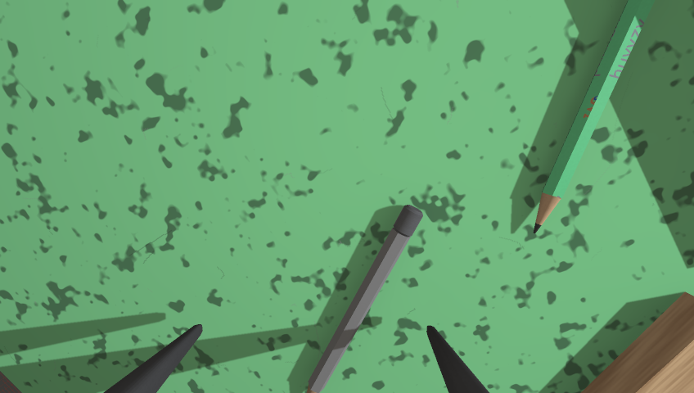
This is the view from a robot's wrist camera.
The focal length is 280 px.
[INFO] the spot at pixel 570,340 ↔ the pencil seen at 365,295 distance: 0.094 m.
[INFO] the pencil seen at 365,295 camera depth: 0.117 m.
[INFO] the spot at pixel 343,255 camera distance: 0.122 m.
[INFO] closer to camera (the spot at pixel 593,48 vs the spot at pixel 79,285): The spot at pixel 593,48.
